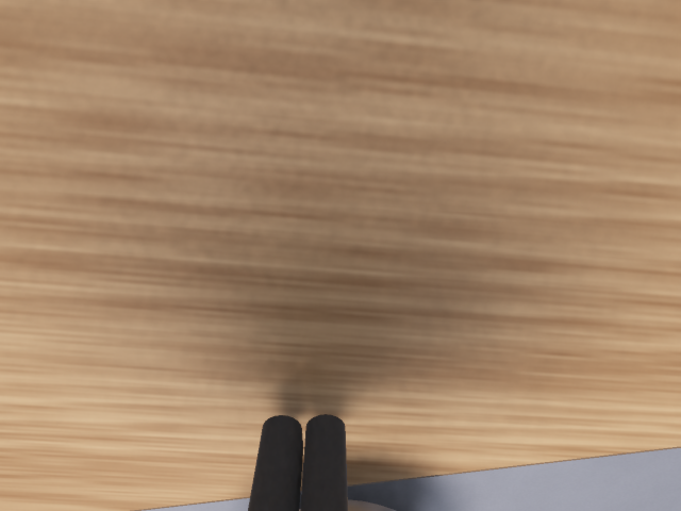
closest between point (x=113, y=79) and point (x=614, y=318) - point (x=113, y=79)
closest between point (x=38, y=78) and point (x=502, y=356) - point (x=38, y=78)
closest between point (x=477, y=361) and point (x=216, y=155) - point (x=216, y=155)
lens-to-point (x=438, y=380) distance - 5.0 inches
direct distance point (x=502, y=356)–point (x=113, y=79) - 4.7 inches
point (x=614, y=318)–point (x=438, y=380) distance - 2.0 inches
